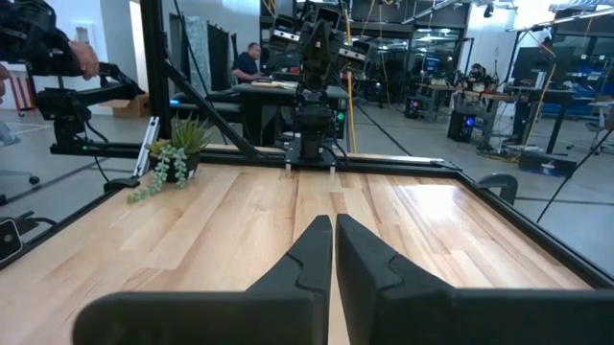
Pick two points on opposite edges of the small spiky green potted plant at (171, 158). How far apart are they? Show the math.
True size ≈ 17.0 cm
Endpoints: (153, 195), (191, 118)
Size in pixels = √((191 − 153)² + (195 − 118)²) = 86 px
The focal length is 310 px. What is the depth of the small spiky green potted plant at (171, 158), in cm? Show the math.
Depth = focal length × true size / size in pixels = 310 × 17.0 / 86 = 61.3 cm
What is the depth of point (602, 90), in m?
4.90
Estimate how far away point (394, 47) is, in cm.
577.8
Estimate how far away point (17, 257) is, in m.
0.38
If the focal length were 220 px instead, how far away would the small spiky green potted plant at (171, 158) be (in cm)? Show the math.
Depth = focal length × true size / size in pixels = 220 × 17.0 / 86 = 43.5 cm
